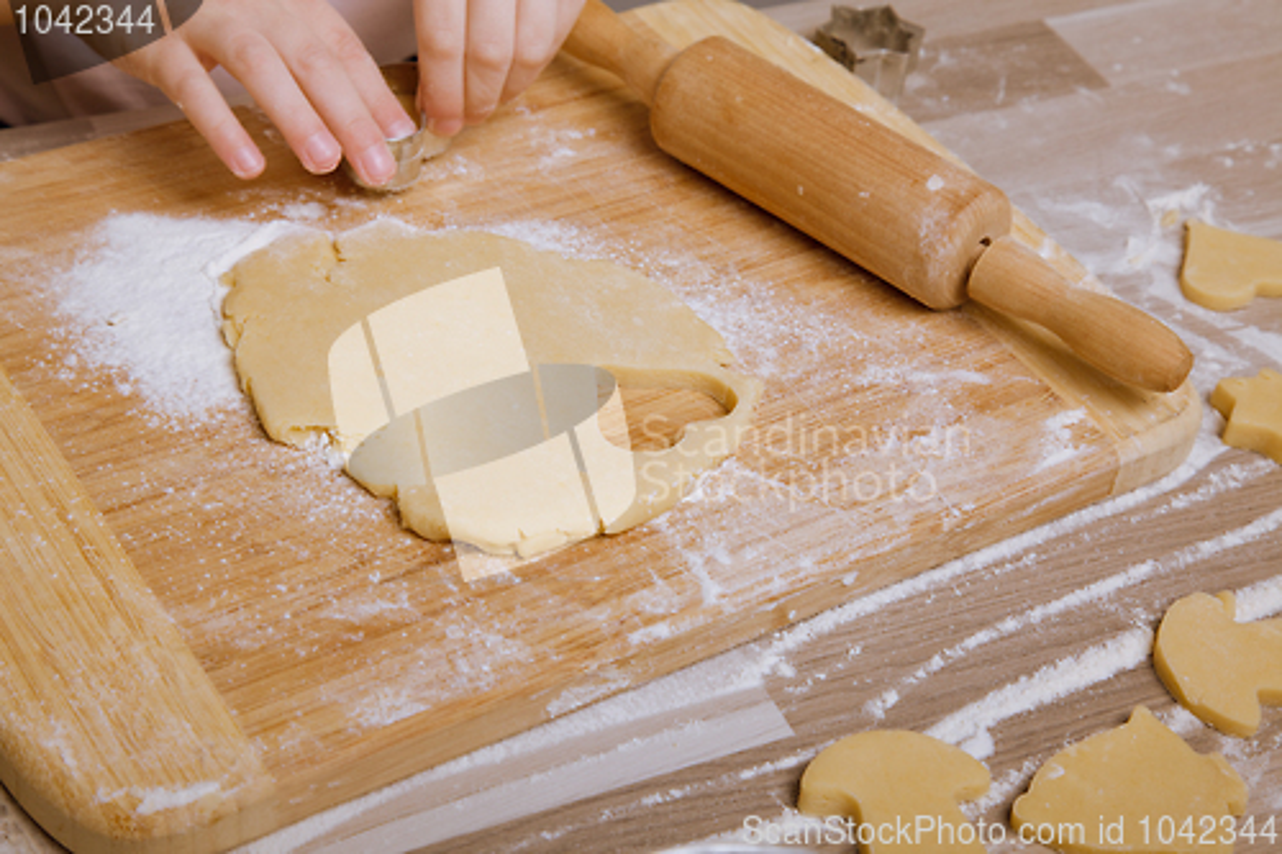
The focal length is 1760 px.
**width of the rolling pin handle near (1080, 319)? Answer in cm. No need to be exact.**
2

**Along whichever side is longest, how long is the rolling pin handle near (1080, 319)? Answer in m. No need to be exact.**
0.09

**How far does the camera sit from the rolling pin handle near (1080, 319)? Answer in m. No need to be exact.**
0.67

